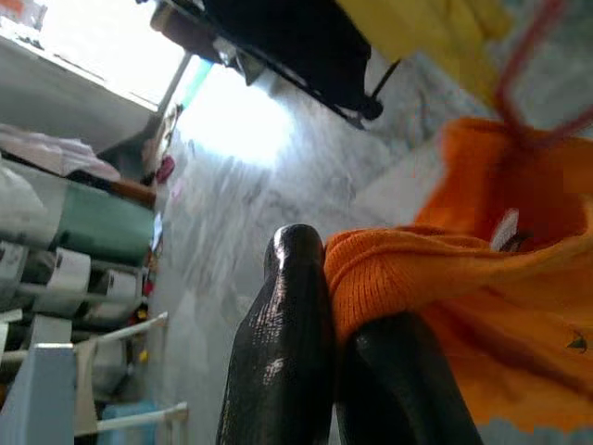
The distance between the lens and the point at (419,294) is 6.3 centimetres.
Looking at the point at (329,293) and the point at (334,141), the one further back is the point at (334,141).
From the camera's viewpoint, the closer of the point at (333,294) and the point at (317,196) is the point at (333,294).
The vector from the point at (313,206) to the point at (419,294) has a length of 118.1 centimetres.
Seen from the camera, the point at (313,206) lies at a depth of 124.3 centimetres.
